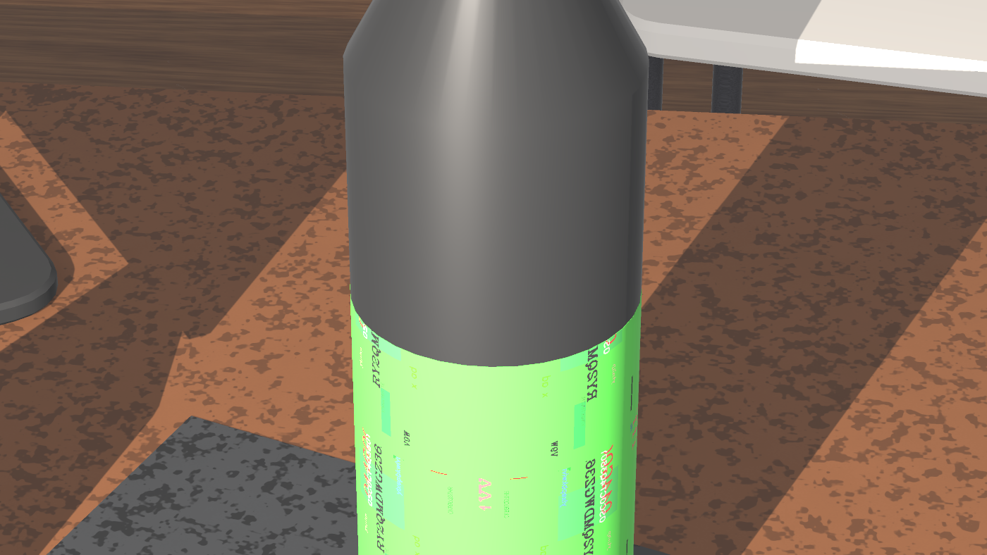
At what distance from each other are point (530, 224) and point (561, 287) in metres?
0.02

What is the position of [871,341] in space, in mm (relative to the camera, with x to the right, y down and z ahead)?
(150, 25, 1098)

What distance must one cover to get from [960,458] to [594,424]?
25.3cm

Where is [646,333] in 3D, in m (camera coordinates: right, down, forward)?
(0.061, 0.022, 1.103)

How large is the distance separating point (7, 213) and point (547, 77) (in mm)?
462

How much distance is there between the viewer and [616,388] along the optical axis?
2.708 ft

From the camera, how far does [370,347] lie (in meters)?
0.82

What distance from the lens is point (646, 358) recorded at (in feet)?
3.57

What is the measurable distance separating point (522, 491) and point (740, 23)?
1.35 m

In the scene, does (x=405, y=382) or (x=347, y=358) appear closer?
(x=405, y=382)

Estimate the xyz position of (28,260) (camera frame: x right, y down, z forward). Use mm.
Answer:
(-190, -7, 1133)

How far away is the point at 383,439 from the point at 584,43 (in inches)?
5.65

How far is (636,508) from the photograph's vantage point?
100.3 centimetres

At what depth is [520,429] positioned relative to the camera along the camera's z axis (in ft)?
2.66

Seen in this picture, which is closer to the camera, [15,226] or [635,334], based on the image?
[635,334]

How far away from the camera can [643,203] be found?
81.4 centimetres

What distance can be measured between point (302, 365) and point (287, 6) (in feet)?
7.09

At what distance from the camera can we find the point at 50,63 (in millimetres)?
3085

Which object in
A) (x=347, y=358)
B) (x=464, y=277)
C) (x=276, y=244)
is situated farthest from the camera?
(x=276, y=244)

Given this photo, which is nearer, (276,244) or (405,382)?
(405,382)

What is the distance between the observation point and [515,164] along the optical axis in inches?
30.10

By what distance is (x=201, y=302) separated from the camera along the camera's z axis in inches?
44.23

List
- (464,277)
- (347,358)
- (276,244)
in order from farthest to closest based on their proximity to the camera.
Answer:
1. (276,244)
2. (347,358)
3. (464,277)
